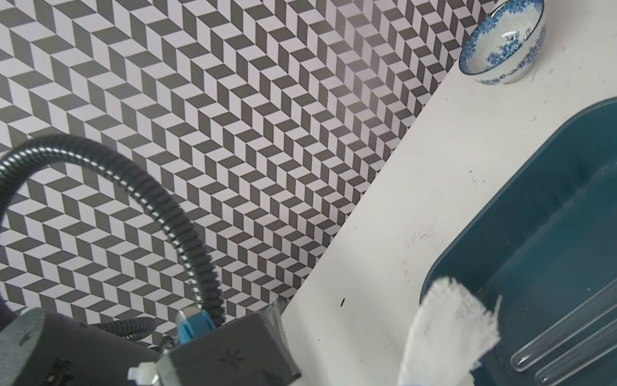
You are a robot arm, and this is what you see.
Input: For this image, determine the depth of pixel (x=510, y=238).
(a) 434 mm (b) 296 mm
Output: (b)
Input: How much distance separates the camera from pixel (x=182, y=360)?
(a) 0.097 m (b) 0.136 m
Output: (a)
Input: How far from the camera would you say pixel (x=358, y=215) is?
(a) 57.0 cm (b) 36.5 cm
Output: (a)
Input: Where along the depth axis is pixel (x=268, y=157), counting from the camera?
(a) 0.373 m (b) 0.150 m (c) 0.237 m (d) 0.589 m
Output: (d)
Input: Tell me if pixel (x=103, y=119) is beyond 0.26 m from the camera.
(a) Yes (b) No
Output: (a)
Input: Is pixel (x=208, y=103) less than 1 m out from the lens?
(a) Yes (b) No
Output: (a)
